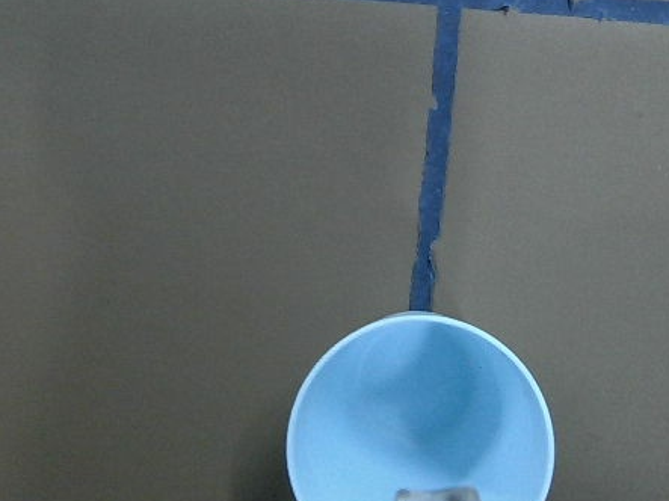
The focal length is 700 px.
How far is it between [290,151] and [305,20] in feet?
0.18

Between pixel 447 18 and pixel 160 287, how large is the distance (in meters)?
0.16

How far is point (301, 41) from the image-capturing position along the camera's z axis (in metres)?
0.28

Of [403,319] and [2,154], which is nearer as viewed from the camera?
[403,319]

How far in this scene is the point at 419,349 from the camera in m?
0.28

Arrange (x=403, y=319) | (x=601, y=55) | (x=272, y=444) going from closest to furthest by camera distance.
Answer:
(x=403, y=319) → (x=601, y=55) → (x=272, y=444)

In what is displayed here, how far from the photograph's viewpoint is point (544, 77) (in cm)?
27.2

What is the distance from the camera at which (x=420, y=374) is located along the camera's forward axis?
0.28 metres

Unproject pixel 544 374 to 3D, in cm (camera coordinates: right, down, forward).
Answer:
(8.4, 5.0, 27.8)

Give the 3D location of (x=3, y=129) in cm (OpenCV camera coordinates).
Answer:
(-13.6, -5.0, 29.6)

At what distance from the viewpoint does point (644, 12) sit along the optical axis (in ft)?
0.87

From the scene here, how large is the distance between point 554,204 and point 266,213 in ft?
0.38

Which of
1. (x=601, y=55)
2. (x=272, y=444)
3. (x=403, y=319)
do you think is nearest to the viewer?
(x=403, y=319)

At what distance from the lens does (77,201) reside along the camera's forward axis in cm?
29.5

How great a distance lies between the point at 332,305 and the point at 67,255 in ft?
0.36

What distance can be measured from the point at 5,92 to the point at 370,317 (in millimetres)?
177

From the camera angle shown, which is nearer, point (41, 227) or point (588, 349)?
point (588, 349)

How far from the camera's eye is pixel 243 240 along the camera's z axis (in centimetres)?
28.8

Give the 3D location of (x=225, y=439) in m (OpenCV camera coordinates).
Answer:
(-0.044, 0.077, 0.293)

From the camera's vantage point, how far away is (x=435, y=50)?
0.905 feet

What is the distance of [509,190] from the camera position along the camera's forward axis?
27.6 cm

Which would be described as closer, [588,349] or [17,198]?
[588,349]

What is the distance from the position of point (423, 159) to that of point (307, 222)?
0.05m
